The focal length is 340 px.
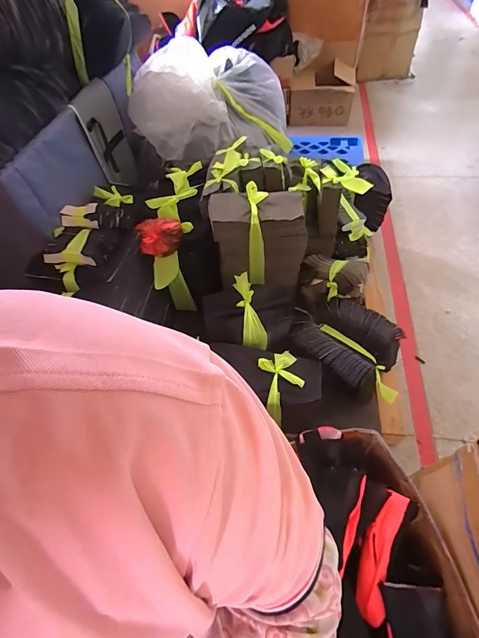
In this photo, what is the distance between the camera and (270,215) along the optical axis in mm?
1173

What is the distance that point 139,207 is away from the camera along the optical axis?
144.9 centimetres

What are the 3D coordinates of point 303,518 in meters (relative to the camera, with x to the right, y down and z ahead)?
(0.045, 0.138, 0.229)

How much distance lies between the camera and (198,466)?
139mm

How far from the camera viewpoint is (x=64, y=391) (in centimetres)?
12.1

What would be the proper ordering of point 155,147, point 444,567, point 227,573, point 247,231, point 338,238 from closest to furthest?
point 227,573 < point 444,567 < point 247,231 < point 338,238 < point 155,147

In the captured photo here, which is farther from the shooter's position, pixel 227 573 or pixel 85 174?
pixel 85 174

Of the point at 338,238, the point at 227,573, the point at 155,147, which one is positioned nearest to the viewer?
the point at 227,573

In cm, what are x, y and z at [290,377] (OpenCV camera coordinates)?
(15.5, 18.0, 102.1)

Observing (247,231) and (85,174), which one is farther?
(85,174)

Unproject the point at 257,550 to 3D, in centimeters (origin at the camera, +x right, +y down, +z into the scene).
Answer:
(1.0, 13.4, 19.0)

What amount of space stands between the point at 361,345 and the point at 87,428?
1255mm

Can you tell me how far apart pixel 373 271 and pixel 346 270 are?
352 mm

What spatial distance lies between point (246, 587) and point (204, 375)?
0.468 ft

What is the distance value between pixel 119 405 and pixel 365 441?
78.8cm

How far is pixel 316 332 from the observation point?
1271mm

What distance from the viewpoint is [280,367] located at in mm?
1047

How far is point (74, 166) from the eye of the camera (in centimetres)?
138.1

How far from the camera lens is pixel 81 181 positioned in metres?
1.436

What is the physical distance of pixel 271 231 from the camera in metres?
1.221

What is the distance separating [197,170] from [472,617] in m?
1.665

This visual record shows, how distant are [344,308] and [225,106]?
1.242 meters

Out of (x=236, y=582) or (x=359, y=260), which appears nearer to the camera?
(x=236, y=582)
